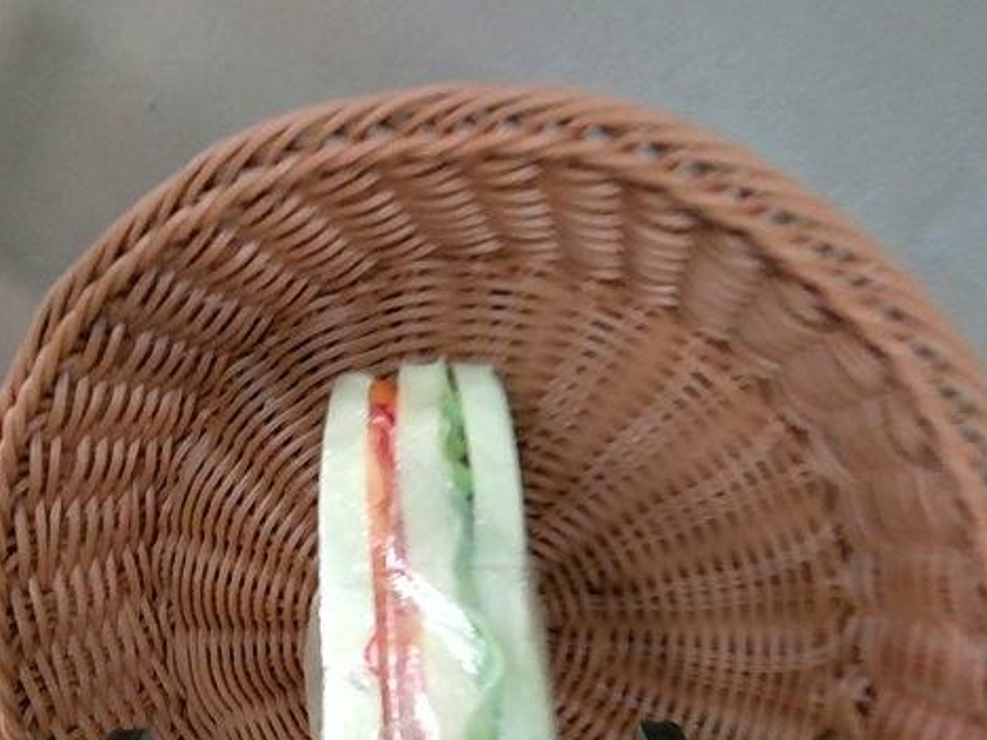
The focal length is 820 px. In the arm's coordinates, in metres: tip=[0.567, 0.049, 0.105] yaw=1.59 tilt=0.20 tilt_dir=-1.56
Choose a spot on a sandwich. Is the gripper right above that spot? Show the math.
Sandwich: at (435, 658)
Where the gripper would land: (403, 677)
Error right in the picture ≈ 0.006 m
Error up in the picture ≈ 0.003 m
Picture right, in the arm's axes = (cos(yaw), sin(yaw)) = (cos(1.59), sin(1.59)) = (-0.019, 1.000)
Picture up, in the arm's axes = (-sin(yaw), cos(yaw)) = (-1.000, -0.019)
Move = error right × picture right + error up × picture up = 0.006 × (-0.019, 1.000) + 0.003 × (-1.000, -0.019) = (-0.003, 0.006) m
New position = tip + move = (0.567, 0.049) + (-0.003, 0.006) = (0.564, 0.055) m
Length of the move = √((-0.003)² + 0.006²) = 0.007 m
Lined up (within 0.02 m)? 0.007 < 0.02, so yes
